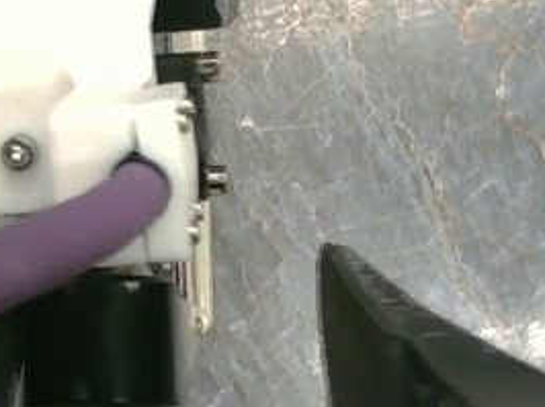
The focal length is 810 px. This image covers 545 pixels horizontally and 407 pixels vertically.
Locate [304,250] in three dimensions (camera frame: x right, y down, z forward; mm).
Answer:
(11, 17, 295)

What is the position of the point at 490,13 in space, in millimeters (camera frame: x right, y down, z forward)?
(79, -70, 301)

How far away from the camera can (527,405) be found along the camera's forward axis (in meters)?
0.08

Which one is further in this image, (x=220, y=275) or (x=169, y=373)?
(x=220, y=275)

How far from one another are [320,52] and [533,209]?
3.78 inches

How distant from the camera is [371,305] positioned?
4.53 inches

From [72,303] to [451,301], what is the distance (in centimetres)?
19.9

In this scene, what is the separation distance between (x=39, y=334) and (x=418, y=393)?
0.07m

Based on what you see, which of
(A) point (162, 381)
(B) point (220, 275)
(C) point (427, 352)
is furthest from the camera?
(B) point (220, 275)

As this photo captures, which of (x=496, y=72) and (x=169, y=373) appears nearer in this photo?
(x=169, y=373)

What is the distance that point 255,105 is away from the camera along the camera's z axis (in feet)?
0.96

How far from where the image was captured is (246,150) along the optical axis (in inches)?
11.51

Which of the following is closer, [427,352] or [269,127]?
[427,352]

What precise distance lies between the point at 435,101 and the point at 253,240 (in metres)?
0.08

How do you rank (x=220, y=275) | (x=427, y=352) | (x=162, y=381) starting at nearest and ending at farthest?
(x=427, y=352)
(x=162, y=381)
(x=220, y=275)

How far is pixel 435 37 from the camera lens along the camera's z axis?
0.30 meters

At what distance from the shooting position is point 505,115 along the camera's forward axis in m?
0.30

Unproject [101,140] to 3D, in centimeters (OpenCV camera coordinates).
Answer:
(-2.1, -0.8, 9.8)

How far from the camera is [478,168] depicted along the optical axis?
0.987 ft

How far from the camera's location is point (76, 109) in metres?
0.10

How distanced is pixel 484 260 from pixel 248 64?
0.364 feet

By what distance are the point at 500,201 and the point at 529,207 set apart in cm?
1.1

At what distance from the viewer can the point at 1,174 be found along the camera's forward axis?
4.53 inches
